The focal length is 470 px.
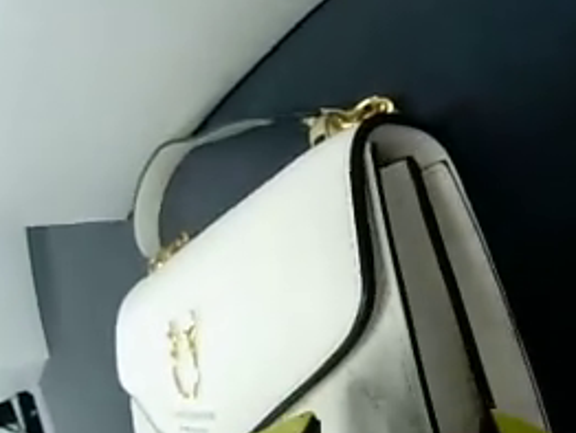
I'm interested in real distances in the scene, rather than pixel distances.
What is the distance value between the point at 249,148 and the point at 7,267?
757 mm

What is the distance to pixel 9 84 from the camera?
184mm

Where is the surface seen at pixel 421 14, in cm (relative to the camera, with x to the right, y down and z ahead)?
(4.6, -7.6, 15.6)

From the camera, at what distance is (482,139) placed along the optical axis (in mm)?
139

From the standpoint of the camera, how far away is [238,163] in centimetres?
24.3

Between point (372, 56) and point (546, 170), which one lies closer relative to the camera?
point (546, 170)

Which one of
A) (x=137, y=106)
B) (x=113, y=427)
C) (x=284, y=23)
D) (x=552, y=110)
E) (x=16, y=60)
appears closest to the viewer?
(x=552, y=110)

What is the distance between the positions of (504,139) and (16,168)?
256 millimetres

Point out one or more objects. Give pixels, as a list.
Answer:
- handbag (256, 335)

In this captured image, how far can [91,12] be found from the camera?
0.167 m

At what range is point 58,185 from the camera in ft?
0.913

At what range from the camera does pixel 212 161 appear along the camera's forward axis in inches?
10.39

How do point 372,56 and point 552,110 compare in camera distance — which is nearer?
point 552,110

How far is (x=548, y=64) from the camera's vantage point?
0.120 m

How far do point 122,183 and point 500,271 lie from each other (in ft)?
0.830

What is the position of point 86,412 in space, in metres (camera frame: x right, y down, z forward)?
(-0.299, 0.263, 0.576)

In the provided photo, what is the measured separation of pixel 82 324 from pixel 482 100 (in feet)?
1.708

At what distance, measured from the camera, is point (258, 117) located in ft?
0.754
